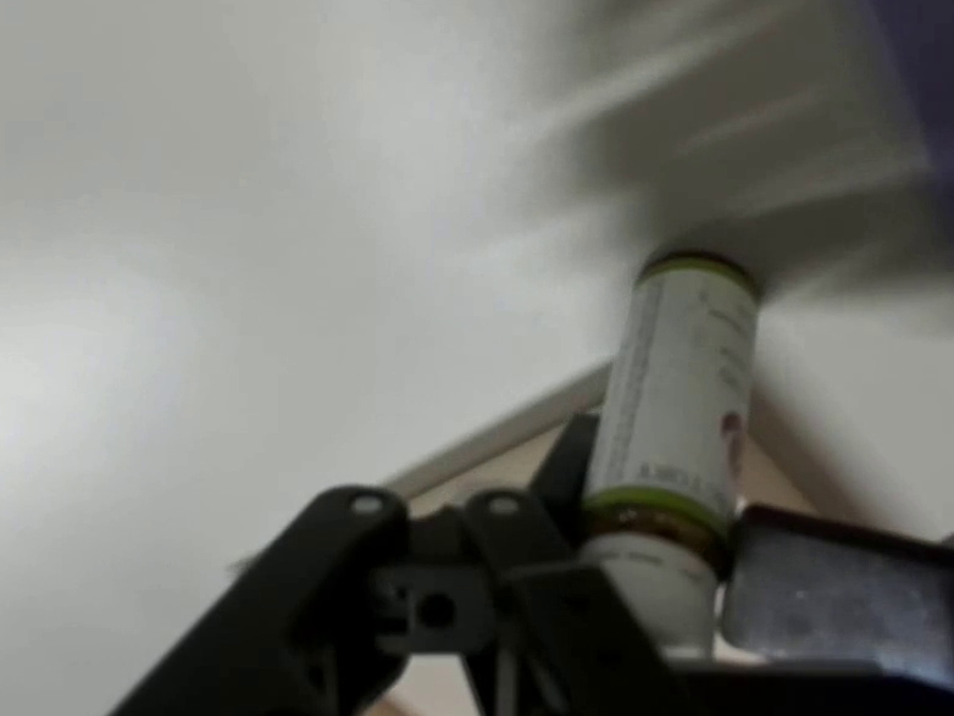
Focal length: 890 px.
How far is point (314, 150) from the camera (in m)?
0.180
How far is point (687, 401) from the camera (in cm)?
14.2
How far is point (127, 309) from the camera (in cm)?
22.7
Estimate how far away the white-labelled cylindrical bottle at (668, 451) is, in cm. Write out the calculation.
True size ≈ 2.2 cm
Opposite edges: (596, 439), (739, 464)
Size in pixels = √((739 − 596)² + (464 − 439)²) = 145 px
Distance = focal length × true size / size in pixels = 890 × 2.2 / 145 = 13.5 cm
